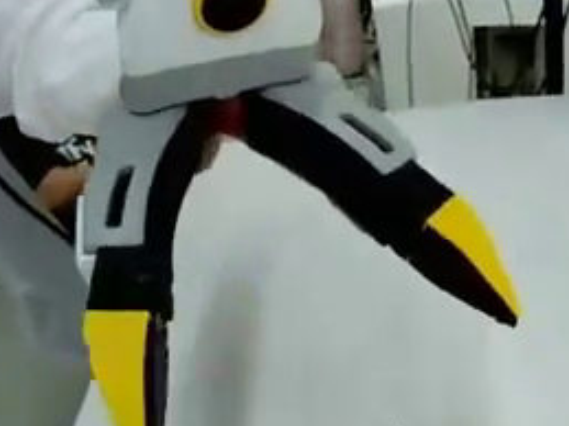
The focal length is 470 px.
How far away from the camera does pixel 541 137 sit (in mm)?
386

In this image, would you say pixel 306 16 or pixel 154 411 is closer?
pixel 154 411

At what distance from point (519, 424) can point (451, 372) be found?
0.137 feet

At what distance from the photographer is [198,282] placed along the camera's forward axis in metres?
0.311

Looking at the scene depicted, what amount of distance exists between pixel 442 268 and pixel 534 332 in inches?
3.36

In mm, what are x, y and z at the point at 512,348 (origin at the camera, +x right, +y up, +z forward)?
(105, -62, 192)

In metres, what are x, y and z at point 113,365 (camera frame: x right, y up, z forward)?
(-0.050, -0.040, 0.120)

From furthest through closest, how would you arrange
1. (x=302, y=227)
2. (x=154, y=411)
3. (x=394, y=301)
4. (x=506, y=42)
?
(x=506, y=42) > (x=302, y=227) > (x=394, y=301) > (x=154, y=411)

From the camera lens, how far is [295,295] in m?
0.272

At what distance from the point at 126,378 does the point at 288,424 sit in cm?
10.0

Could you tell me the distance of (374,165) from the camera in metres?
0.166

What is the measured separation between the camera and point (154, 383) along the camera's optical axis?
12.3 cm

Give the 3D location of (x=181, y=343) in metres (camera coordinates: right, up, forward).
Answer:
(-0.063, -0.073, 0.262)

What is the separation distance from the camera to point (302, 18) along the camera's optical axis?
0.158 metres

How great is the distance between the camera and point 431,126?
45.4 cm

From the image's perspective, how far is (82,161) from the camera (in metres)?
0.942

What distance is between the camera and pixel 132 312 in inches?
5.04

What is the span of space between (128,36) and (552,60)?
0.747 metres

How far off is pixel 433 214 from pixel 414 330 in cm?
8.9

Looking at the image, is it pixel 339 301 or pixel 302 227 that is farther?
pixel 302 227

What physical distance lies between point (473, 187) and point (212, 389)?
0.235 meters

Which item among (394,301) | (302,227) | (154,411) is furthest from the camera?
(302,227)
